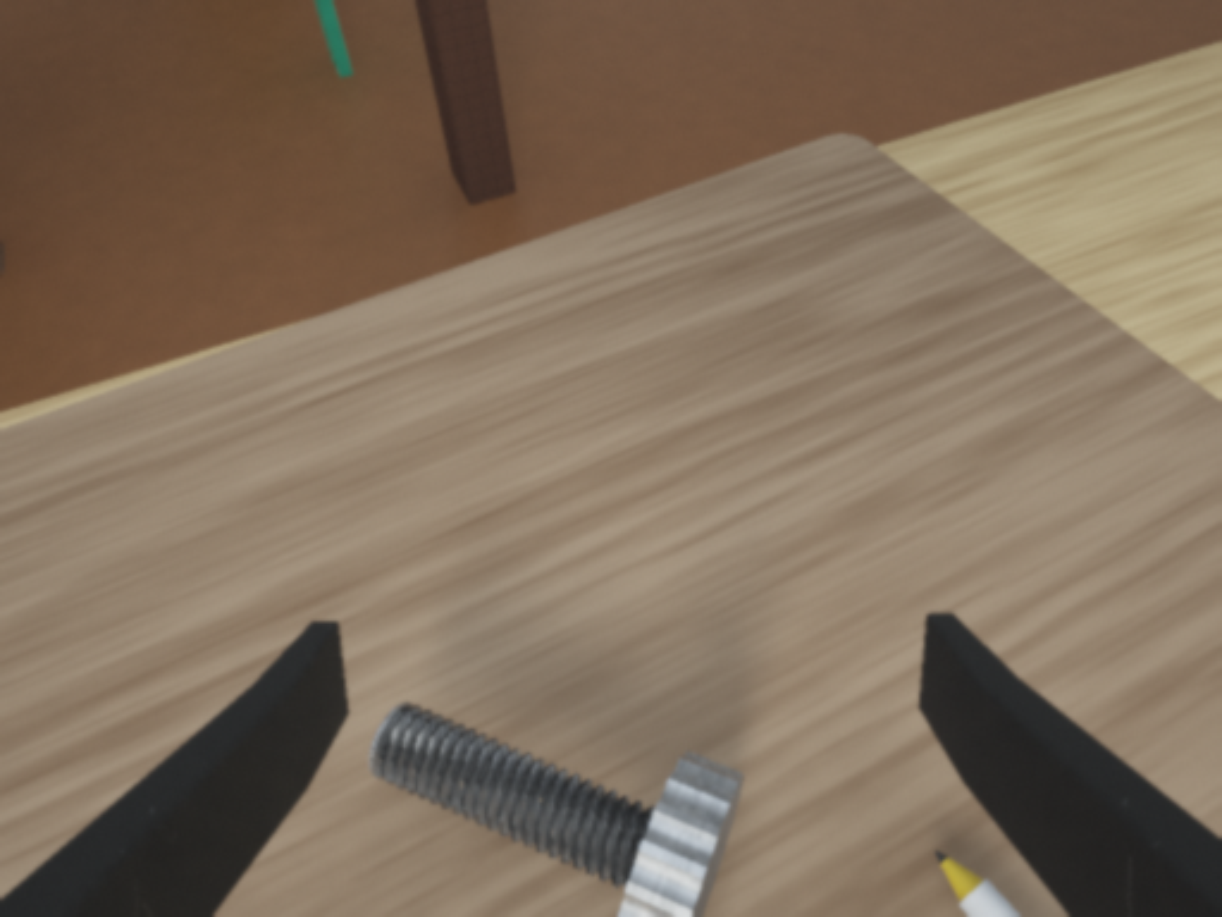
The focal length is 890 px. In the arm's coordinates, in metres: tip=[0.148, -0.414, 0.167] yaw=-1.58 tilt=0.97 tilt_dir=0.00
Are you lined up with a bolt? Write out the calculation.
Bolt: pixel (571, 808)
Spot straight below the gripper: (642, 819)
Error right in the image ≈ -0.016 m
Error up in the image ≈ 0.001 m
Image right, in the arm's axes = (cos(yaw), sin(yaw)) = (cos(-1.58), sin(-1.58)) = (-0.009, -1.000)
Image up, in the arm's axes = (-sin(yaw), cos(yaw)) = (1.000, -0.009)
Move = error right · image right + error up · image up = -0.016 · (-0.009, -1.000) + 0.001 · (1.000, -0.009) = (0.001, 0.016) m
New position = tip + move = (0.148, -0.414) + (0.001, 0.016) = (0.149, -0.398) m
Distance to move = √(0.001² + 0.016²) = 0.016 m
Lined up (within 0.02 m)? 0.016 < 0.02, so yes
